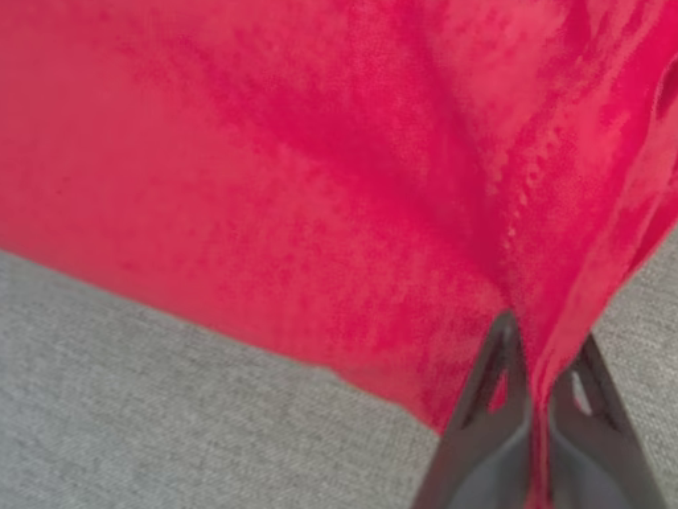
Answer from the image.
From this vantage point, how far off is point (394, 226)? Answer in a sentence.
Measured from the camera, point (394, 226) is 143 millimetres away.
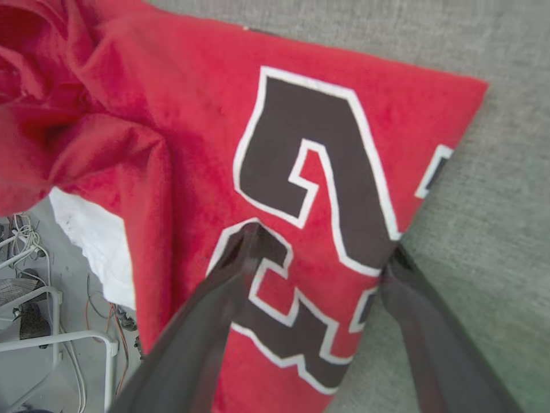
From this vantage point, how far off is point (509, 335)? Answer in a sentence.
Measured from the camera, point (509, 335) is 69 millimetres away.
